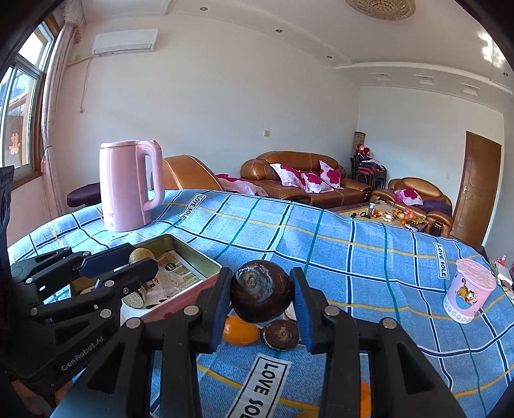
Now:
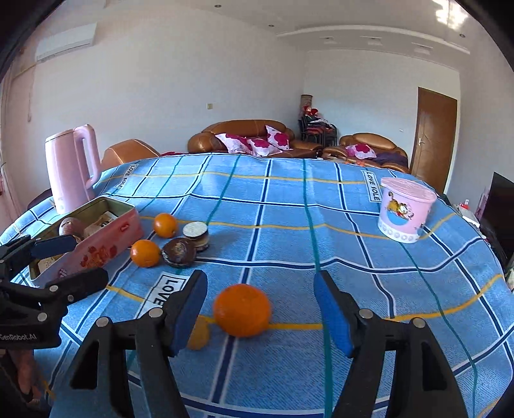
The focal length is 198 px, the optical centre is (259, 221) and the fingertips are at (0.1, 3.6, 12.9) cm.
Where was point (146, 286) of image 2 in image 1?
[241, 369]
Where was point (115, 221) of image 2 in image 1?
[199, 284]
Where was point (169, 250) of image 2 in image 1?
[271, 334]
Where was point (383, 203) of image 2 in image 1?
[453, 285]
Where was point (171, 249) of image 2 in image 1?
[274, 333]
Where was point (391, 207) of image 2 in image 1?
[461, 292]
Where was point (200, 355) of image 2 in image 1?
out of view
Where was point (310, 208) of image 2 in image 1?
[391, 284]
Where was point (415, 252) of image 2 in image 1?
[469, 333]
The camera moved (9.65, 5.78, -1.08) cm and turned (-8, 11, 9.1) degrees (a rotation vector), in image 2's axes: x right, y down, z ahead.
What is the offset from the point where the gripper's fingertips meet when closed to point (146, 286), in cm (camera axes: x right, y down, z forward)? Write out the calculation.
Same point in image 1: (241, 369)
Lens distortion: too large to triangulate
Depth by eye ≈ 18.1 cm
Right of the camera ≈ -12.3 cm
Down from the camera ≈ 7.1 cm
Offset = (right, down, depth) - fingertips = (-12.3, 7.1, 18.1) - (0.1, 3.6, 12.9) = (-12.4, 3.5, 5.2) cm
Would the fingertips close on that exact spot? no
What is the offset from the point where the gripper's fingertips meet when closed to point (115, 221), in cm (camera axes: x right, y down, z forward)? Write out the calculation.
Same point in image 1: (199, 284)
Lens distortion: too large to triangulate
Depth by eye ≈ 21.4 cm
Right of the camera ≈ -19.3 cm
Down from the camera ≈ 0.0 cm
Offset = (right, down, depth) - fingertips = (-19.3, 0.0, 21.4) - (0.1, 3.6, 12.9) = (-19.4, -3.6, 8.5) cm
Would the fingertips close on that exact spot? no
